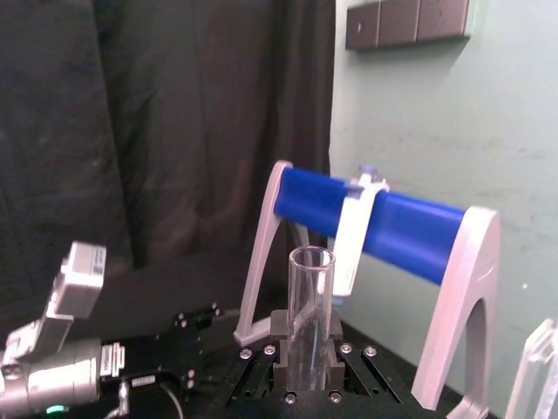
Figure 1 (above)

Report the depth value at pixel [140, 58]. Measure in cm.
64.7
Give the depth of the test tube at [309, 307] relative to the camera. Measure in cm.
13.1
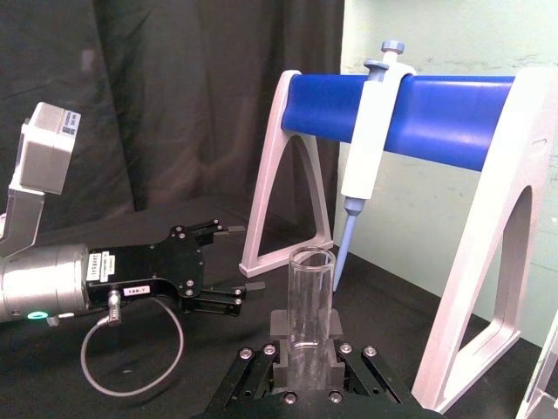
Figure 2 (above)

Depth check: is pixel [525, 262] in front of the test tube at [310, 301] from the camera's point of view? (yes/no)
No.
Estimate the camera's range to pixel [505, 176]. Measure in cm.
23.3
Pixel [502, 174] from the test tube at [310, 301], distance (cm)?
18.6
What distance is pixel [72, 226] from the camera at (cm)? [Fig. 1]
65.3
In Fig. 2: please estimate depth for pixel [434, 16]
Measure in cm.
63.6
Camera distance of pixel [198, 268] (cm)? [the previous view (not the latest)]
76.3
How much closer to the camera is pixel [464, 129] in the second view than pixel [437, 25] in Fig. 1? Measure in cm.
34.9
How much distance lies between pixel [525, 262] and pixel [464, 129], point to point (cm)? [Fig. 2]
14.4
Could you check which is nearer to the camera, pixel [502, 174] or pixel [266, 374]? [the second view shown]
pixel [266, 374]
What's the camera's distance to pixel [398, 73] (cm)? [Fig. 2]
29.3
